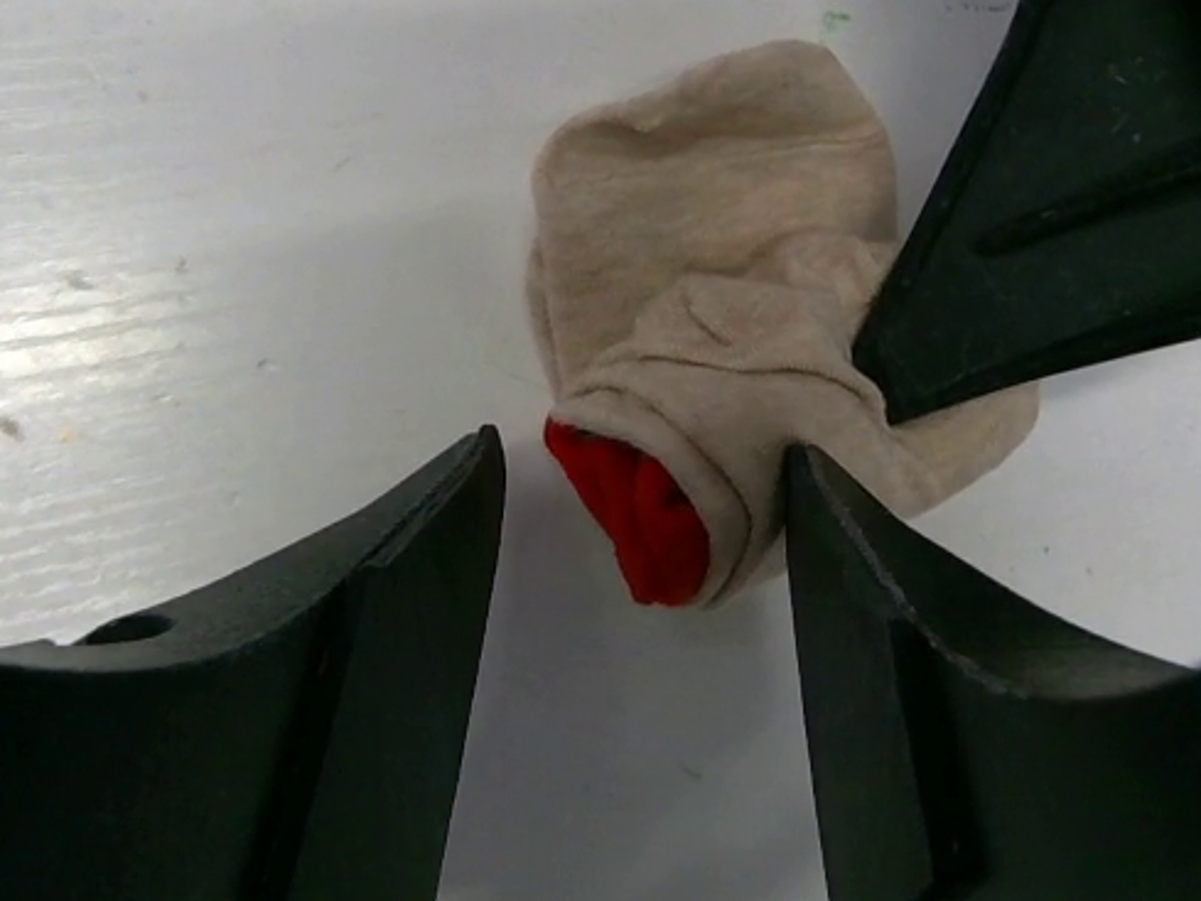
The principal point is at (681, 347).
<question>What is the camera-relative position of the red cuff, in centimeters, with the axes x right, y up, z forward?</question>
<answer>(-0.9, -2.3, 15.6)</answer>
